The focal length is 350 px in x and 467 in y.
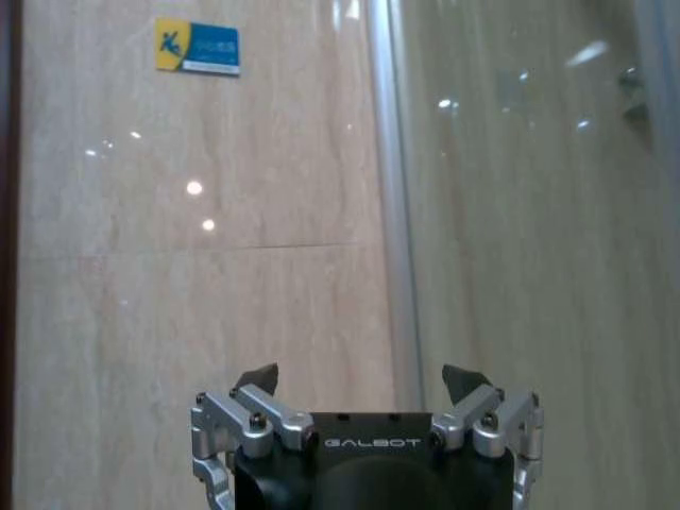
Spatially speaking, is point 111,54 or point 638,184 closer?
point 111,54

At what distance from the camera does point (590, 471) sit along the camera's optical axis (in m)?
0.676

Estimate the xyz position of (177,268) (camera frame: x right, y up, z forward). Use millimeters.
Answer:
(-228, -9, 469)

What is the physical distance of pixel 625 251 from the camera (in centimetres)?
77.4

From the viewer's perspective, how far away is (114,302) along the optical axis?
440 mm

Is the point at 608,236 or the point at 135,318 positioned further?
the point at 608,236

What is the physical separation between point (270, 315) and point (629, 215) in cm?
82.8

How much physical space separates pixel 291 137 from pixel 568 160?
59.6 centimetres

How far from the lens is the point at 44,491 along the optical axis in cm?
39.6

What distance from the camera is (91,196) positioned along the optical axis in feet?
1.467

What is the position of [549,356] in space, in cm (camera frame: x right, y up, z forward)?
(39.9, -14.1, 66.8)

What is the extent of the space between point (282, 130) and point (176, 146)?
154 millimetres

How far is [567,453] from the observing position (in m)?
0.661

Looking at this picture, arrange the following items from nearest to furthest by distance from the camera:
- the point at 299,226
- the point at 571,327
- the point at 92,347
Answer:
1. the point at 92,347
2. the point at 299,226
3. the point at 571,327

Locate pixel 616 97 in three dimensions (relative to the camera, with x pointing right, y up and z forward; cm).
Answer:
(63.7, 28.5, 80.3)

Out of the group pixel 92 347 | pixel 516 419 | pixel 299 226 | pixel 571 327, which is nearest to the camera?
pixel 516 419

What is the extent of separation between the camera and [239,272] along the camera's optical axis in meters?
0.495

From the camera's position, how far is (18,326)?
406 millimetres

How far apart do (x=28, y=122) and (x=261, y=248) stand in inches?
12.32

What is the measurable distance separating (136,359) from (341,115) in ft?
1.334

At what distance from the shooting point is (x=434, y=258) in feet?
1.901

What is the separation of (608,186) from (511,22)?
1.160 ft

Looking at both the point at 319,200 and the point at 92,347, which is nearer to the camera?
the point at 92,347
